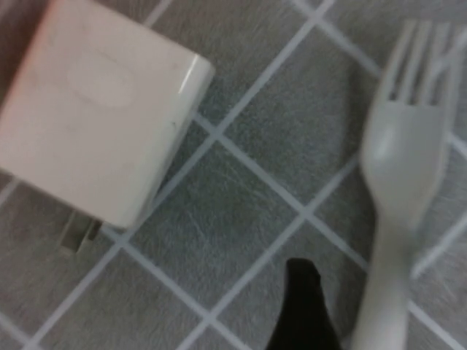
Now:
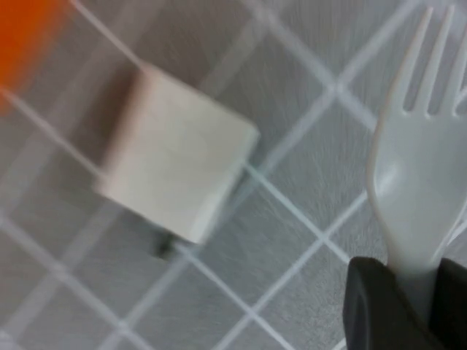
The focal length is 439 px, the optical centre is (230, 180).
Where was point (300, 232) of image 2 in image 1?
[273, 207]
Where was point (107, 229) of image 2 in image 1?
[1, 209]
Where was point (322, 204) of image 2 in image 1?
[304, 167]
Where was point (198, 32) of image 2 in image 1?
out of view
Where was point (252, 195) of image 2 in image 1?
[207, 157]
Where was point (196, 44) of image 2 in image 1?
out of view
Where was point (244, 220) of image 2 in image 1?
[197, 192]
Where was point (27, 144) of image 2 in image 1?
out of view
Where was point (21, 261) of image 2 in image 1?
out of view
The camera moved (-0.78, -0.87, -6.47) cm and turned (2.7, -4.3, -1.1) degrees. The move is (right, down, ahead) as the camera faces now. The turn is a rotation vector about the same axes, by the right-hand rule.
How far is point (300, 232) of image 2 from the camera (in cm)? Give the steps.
In image 1: (273, 207)
Lens distortion: small
Without the rotation = (273, 207) rotated by (-2.7, 4.3, 1.1) degrees = (306, 229)
Shift in x = 306 - 300 = 6 px, too small to triangulate
Depth: about 22.6 cm
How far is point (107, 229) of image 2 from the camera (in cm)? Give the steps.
In image 1: (1, 209)
Lens distortion: small
Without the rotation = (1, 209) rotated by (-2.7, 4.3, 1.1) degrees = (40, 225)
Shift in x = 40 - 107 = -67 px
Pixels from centre = 40 - 230 = -190 px
Depth = (focal length * move right - pixels from centre * move ahead) / shift = (439 * (-0.78) - (-190) * (-6.47)) / (-67) = (-342.42 - 1229.3) / (-67) = -1571.72 / (-67) = 23.5 cm
